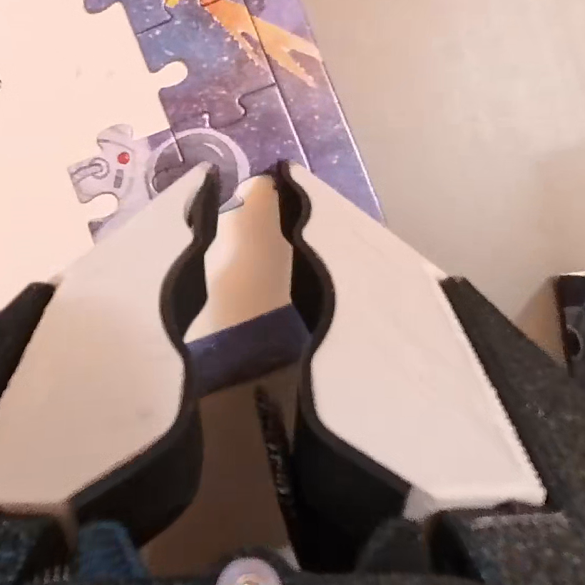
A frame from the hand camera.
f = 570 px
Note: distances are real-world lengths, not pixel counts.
**How distant is pixel <287, 148> from pixel <242, 41>?**
3.2 cm

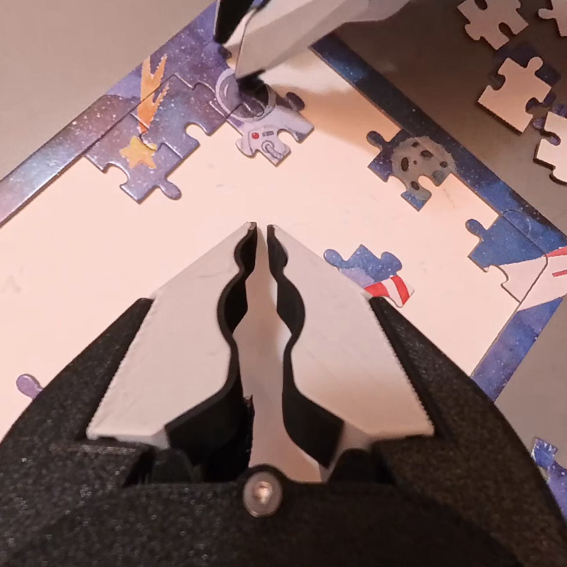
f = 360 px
**How distant is pixel <304, 371> from pixel <558, 284>?**
15.8 cm

